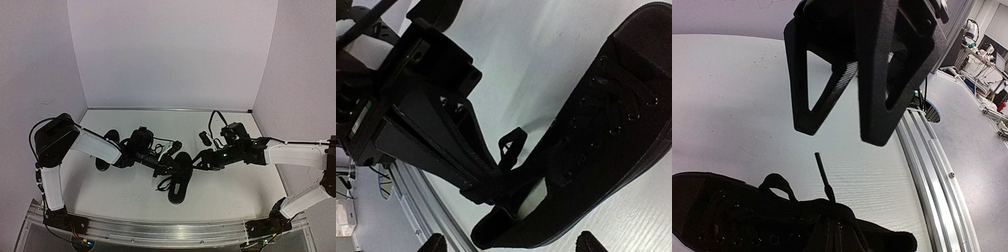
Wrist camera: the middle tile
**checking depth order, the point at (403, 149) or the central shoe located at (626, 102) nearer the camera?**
The point at (403, 149)

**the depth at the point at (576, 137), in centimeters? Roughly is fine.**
17 cm

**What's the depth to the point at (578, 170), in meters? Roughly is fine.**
0.17 m

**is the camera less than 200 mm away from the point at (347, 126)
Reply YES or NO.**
YES

